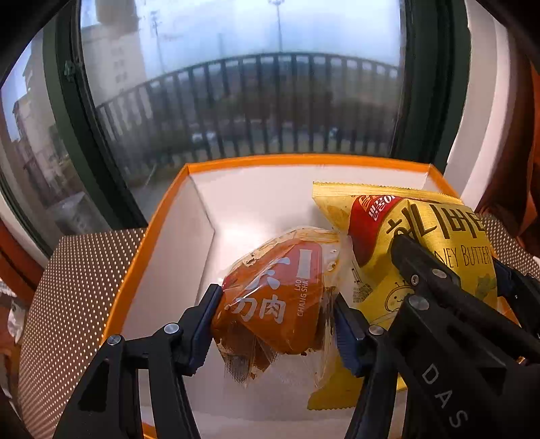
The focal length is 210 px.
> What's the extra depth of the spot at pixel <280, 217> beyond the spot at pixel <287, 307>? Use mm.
179
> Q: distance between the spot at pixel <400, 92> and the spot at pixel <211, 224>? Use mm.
460
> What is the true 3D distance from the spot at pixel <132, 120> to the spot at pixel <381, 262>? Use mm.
527
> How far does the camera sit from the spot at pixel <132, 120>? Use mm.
337
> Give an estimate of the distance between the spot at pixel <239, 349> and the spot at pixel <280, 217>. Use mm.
194
